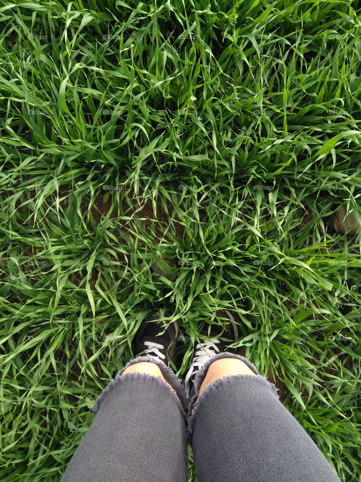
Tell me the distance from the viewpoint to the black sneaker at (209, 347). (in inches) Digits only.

29.1

